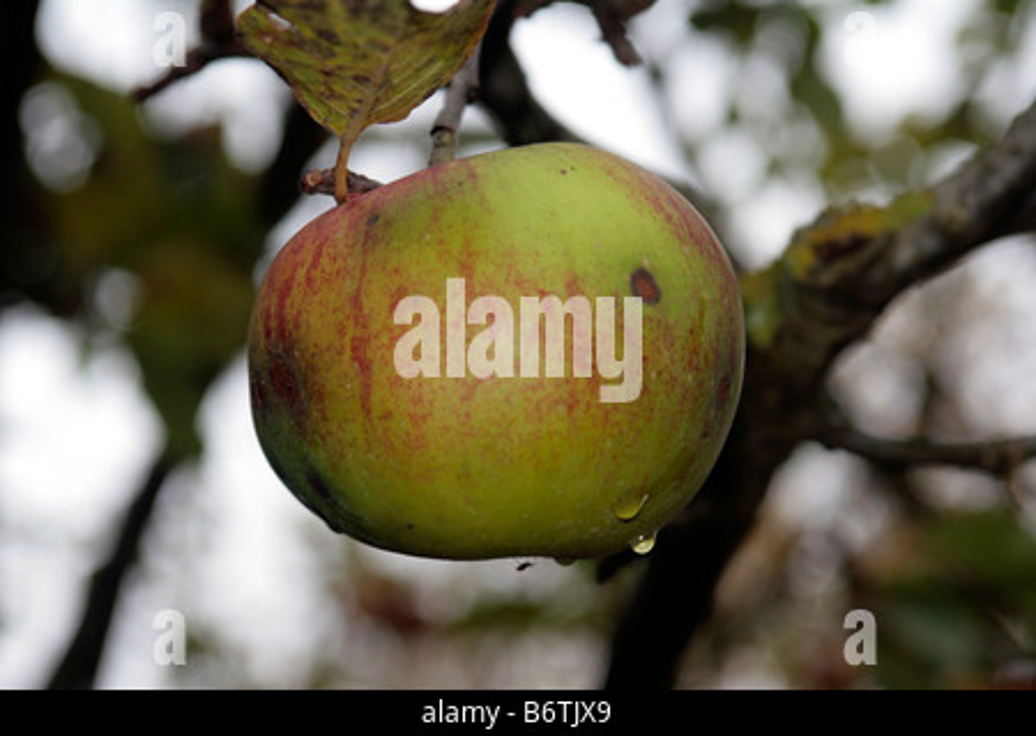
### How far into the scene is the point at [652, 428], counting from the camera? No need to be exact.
29 cm

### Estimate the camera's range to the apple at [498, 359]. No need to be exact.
29 cm

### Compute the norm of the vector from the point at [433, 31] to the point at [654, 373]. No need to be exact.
7 cm

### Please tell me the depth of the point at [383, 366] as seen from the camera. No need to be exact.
29 cm

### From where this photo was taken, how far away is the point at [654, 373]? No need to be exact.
29 cm

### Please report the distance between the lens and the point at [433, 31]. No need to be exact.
29 cm

